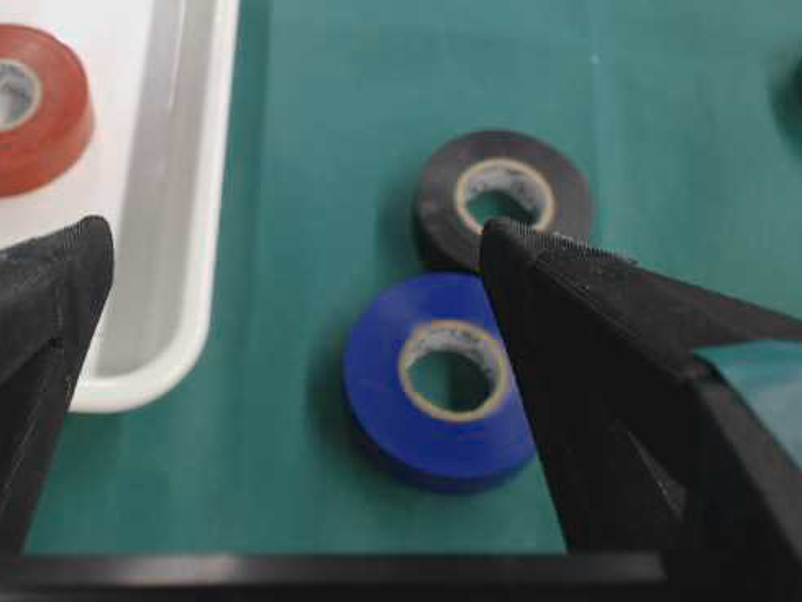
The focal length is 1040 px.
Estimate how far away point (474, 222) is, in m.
0.394
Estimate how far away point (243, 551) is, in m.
0.342
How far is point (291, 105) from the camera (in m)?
0.443
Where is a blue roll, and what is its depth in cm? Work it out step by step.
Position in the image: (443, 450)
Opposite edges: (398, 286), (463, 491)
Size in pixels = sqrt((463 - 398)^2 + (491 - 286)^2) = 215 px
True size ≈ 7.4 cm
Depth = focal length * true size / size in pixels = 1040 * 7.4 / 215 = 35.8 cm
